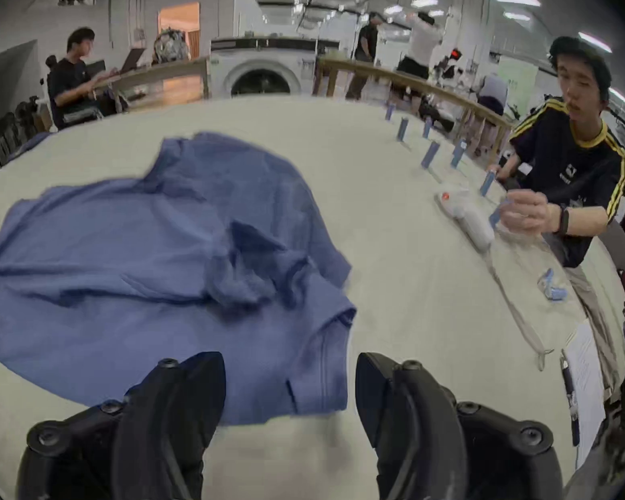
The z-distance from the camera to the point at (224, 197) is 243 mm.
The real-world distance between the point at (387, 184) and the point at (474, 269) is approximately 180 mm.
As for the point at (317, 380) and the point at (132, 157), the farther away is the point at (132, 157).
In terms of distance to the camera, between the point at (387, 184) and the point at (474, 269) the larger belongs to the point at (387, 184).
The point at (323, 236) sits 216 mm from the camera.
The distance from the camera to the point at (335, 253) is 207 mm.
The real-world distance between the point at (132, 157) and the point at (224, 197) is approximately 290 mm.
